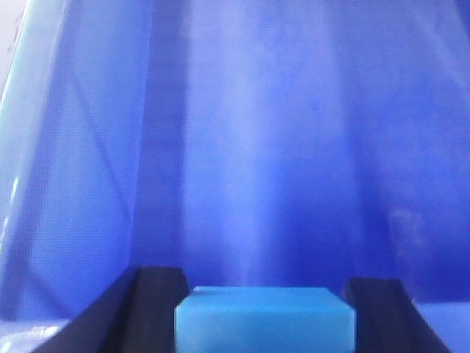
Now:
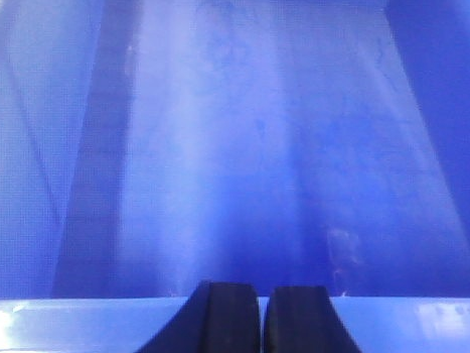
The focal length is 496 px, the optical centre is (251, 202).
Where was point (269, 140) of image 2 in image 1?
[324, 121]
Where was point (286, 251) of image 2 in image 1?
[347, 235]
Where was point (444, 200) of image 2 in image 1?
out of view
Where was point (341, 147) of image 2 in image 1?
[400, 123]
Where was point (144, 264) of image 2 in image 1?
[209, 253]
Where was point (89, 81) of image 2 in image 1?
[145, 73]
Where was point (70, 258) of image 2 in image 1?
[141, 250]
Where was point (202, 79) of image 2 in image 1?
[254, 61]
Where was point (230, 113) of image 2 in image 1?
[284, 95]
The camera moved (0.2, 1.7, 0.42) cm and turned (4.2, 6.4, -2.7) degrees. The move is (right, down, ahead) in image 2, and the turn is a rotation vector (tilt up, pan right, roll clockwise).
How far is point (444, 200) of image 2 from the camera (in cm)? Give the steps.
Same point in image 1: out of view, so can't triangulate
Estimated depth ≈ 42.3 cm
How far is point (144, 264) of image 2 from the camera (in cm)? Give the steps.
Same point in image 1: (209, 253)
Lens distortion: small
Without the rotation = (209, 253) rotated by (-4.2, -6.4, 2.7) degrees = (148, 288)
Disparity in y = 288 - 264 = 24 px
Pixels from centre = 288 - 202 = 86 px
Depth = (focal length × move down - pixels from centre × move ahead) / disparity = (496 × 1.7 - 86 × 0.42) / 24 = (843.2 - 36.12) / 24 = 807.08 / 24 = 33.6 cm
